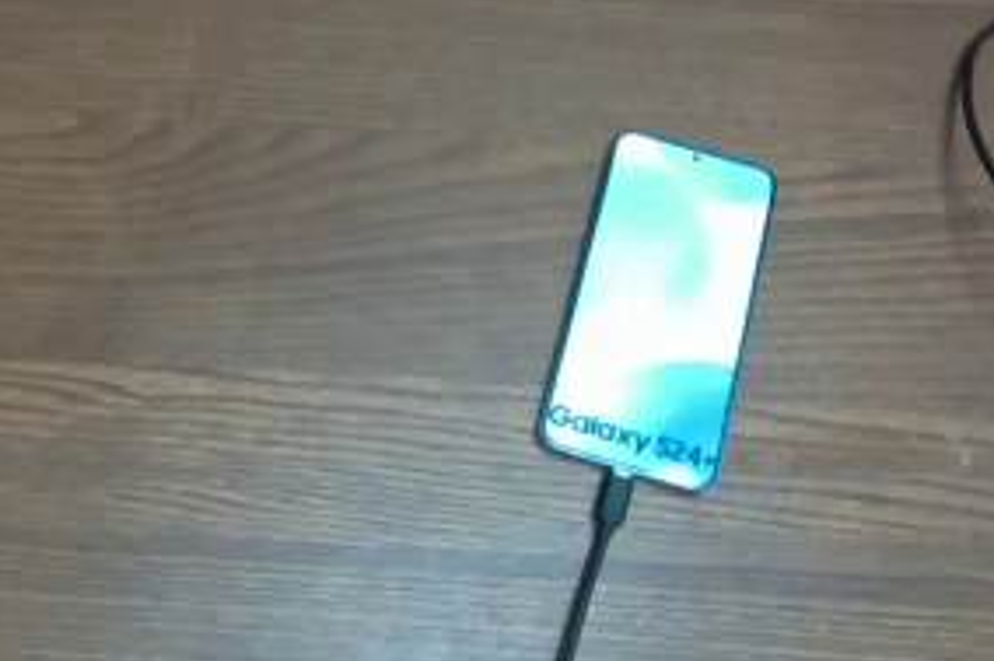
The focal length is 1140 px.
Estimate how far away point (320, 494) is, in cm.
46.4
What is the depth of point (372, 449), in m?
0.472
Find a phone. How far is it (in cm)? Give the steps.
Location: (635, 410)
Endpoints: (574, 288), (748, 332)
Size in the image = √((748 − 574)² + (332 − 288)²) = 179 px
Actual size ≈ 7.6 cm
Distance = focal length × actual size / size in the image = 1140 × 7.6 / 179 = 48.4 cm
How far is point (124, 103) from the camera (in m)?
0.518
